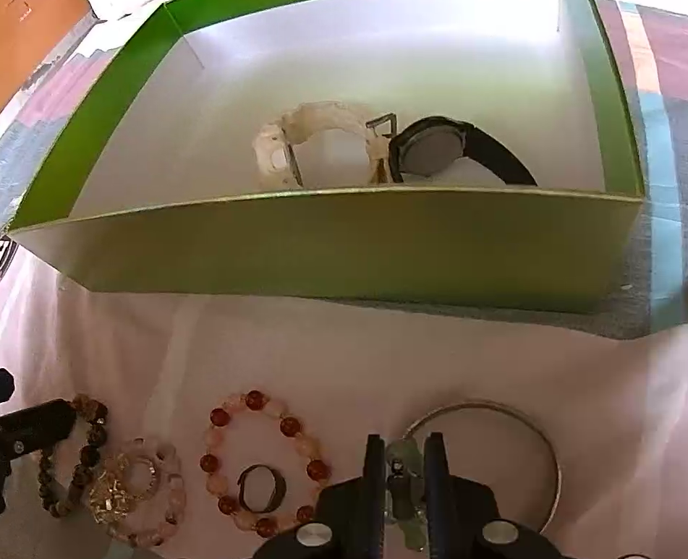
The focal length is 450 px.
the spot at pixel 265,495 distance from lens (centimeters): 15.7
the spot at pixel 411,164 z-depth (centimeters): 18.7
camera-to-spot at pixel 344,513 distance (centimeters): 8.1
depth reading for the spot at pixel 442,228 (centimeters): 12.4
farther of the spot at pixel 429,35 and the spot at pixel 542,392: spot at pixel 429,35
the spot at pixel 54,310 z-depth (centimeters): 25.2
